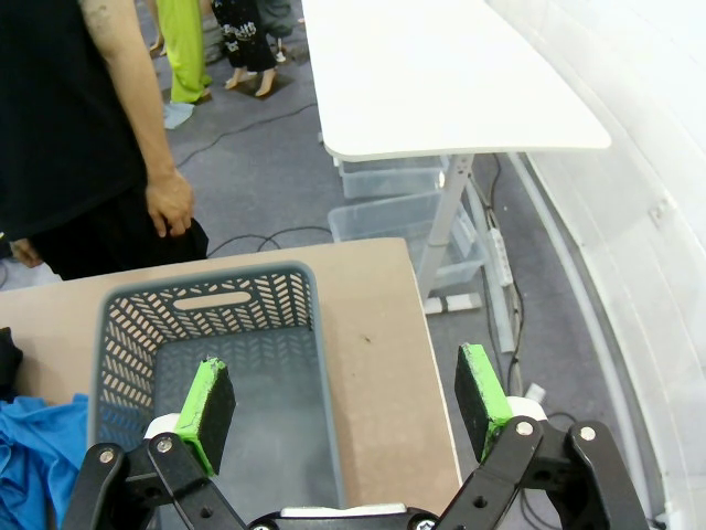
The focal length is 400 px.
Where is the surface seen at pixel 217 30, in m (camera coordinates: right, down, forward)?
(-0.979, -1.772, 2.414)

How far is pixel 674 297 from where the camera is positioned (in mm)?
1004

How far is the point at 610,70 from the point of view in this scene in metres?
1.104

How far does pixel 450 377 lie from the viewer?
136.9cm

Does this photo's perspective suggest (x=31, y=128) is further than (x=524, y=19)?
No

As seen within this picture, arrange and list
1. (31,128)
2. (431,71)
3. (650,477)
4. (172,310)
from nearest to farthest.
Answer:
(172,310), (31,128), (431,71), (650,477)

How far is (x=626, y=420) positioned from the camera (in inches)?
47.82

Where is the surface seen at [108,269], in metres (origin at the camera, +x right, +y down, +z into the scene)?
(-0.495, -0.011, 0.709)

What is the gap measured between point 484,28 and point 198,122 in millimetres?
1697

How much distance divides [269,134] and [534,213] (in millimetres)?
1386

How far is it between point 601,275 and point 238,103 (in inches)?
82.18

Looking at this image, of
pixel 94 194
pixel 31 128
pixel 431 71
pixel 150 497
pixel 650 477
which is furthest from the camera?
pixel 650 477

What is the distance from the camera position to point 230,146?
1.942 m

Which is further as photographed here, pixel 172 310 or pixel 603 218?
pixel 603 218

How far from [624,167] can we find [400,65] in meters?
0.951

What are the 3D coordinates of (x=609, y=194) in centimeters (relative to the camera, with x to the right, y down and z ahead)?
(97.3, -30.6, 128.9)

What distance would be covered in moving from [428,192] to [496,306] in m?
0.545

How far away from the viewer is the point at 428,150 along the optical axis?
25.48 inches

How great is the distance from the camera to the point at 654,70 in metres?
0.890

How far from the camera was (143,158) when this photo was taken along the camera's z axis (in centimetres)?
63.7

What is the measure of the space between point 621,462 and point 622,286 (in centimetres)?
154.5

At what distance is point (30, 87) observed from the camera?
0.392 metres
